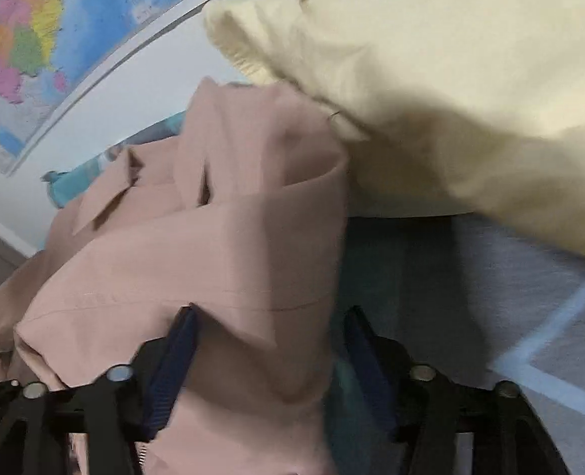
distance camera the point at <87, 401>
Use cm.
5.6 centimetres.

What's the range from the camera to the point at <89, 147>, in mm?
443 millimetres.

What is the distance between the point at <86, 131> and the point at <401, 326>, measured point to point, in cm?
51.8 centimetres.

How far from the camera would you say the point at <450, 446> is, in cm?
4.9 centimetres.

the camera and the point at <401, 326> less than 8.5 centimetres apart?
No.

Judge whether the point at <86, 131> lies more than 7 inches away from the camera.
Yes.

